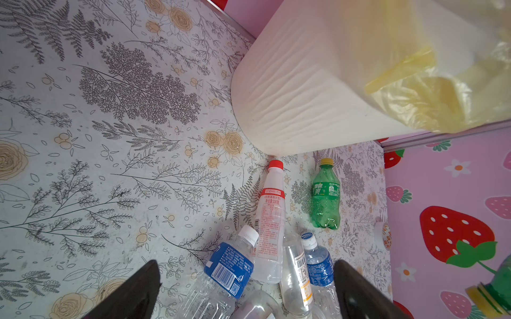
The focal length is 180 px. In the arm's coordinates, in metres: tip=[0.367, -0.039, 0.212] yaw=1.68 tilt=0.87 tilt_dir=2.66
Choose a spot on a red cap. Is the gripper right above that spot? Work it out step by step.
Red cap: at (275, 163)
Where the gripper would land: (168, 233)
Offset right in the picture ~ 0.189 m
Offset up in the picture ~ 0.117 m
Picture right, in the arm's axes = (cos(yaw), sin(yaw)) = (cos(1.68), sin(1.68)) = (-0.109, 0.994)
Picture up, in the arm's axes = (-sin(yaw), cos(yaw)) = (-0.994, -0.109)
Move = offset right * picture right + offset up * picture up = 0.189 * (-0.109, 0.994) + 0.117 * (-0.994, -0.109) = (-0.137, 0.175) m
Target = tip + move = (0.367, -0.039) + (-0.137, 0.175) = (0.230, 0.136) m
Length of the move = sqrt((-0.137)**2 + 0.175**2) = 0.222 m
Lined up (within 0.02 m)? 0.222 >= 0.02, so no
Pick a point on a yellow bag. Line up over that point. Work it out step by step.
Yellow bag: at (435, 101)
Where the gripper would land: (168, 233)
Offset right in the picture ~ 0.152 m
Offset up in the picture ~ 0.113 m
Picture right, in the arm's axes = (cos(yaw), sin(yaw)) = (cos(1.68), sin(1.68)) = (-0.109, 0.994)
Picture up, in the arm's axes = (-sin(yaw), cos(yaw)) = (-0.994, -0.109)
Move = offset right * picture right + offset up * picture up = 0.152 * (-0.109, 0.994) + 0.113 * (-0.994, -0.109) = (-0.129, 0.139) m
Target = tip + move = (0.367, -0.039) + (-0.129, 0.139) = (0.238, 0.100) m
Length of the move = sqrt((-0.129)**2 + 0.139**2) = 0.190 m
Lined up before the move (within 0.02 m)? 0.190 >= 0.02, so no
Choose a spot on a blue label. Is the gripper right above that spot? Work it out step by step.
Blue label: at (229, 268)
Where the gripper would land: (168, 233)
Offset right in the picture ~ 0.073 m
Offset up in the picture ~ -0.043 m
Picture right, in the arm's axes = (cos(yaw), sin(yaw)) = (cos(1.68), sin(1.68)) = (-0.109, 0.994)
Picture up, in the arm's axes = (-sin(yaw), cos(yaw)) = (-0.994, -0.109)
Move = offset right * picture right + offset up * picture up = 0.073 * (-0.109, 0.994) + (-0.043) * (-0.994, -0.109) = (0.035, 0.077) m
Target = tip + move = (0.367, -0.039) + (0.035, 0.077) = (0.402, 0.038) m
Length of the move = sqrt(0.035**2 + 0.077**2) = 0.085 m
Lined up (within 0.02 m)? 0.085 >= 0.02, so no
